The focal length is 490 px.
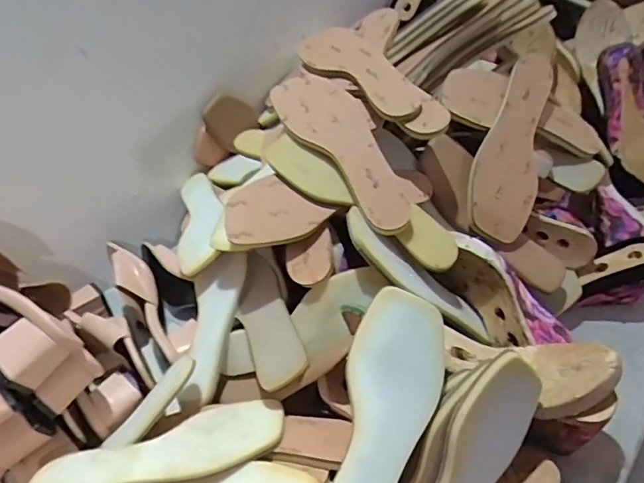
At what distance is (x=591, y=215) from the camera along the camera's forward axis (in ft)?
2.45

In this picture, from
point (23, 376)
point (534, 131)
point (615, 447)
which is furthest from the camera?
point (534, 131)

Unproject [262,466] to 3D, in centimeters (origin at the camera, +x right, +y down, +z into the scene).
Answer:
(-5.5, 20.8, 44.8)

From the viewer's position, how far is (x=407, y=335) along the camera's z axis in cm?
42.5

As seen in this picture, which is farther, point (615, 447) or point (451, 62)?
point (451, 62)

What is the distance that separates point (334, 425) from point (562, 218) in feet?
1.32

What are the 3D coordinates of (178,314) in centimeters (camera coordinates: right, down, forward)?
(-20.6, 10.4, 69.5)

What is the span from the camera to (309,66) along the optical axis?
64.5cm

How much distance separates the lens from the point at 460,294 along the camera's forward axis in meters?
0.61

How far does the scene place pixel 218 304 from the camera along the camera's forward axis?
592 mm

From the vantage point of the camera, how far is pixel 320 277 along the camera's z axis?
0.53 m

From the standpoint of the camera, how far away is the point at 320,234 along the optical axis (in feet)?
1.80

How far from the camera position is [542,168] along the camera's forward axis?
629 mm

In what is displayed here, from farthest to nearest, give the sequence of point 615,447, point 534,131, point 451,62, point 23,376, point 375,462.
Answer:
1. point 451,62
2. point 534,131
3. point 615,447
4. point 23,376
5. point 375,462

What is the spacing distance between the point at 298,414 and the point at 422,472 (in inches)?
5.47

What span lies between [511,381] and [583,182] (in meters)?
0.35

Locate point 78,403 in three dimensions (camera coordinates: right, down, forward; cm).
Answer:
(-27.2, 18.0, 54.2)

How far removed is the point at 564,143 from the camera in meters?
0.64

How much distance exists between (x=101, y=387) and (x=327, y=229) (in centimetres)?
31.5

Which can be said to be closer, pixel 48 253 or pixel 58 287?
pixel 58 287

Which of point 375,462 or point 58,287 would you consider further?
point 58,287

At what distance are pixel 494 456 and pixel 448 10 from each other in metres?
0.57

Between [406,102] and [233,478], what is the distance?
427mm
